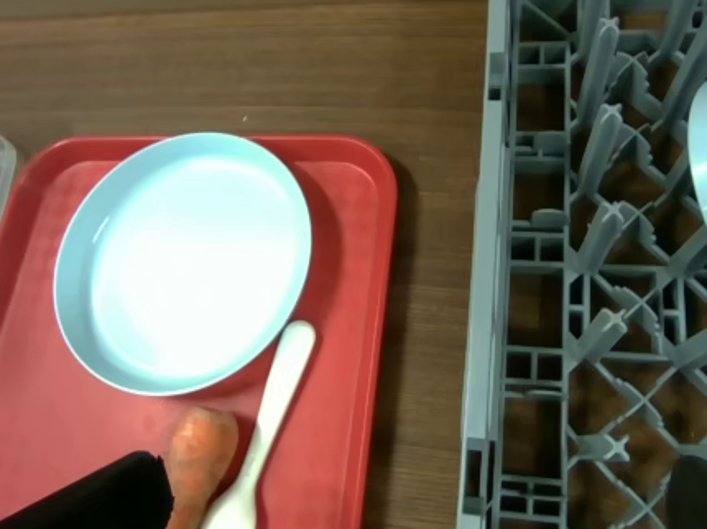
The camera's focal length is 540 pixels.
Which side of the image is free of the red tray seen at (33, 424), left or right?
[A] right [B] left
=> A
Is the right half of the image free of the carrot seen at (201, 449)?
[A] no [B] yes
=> B
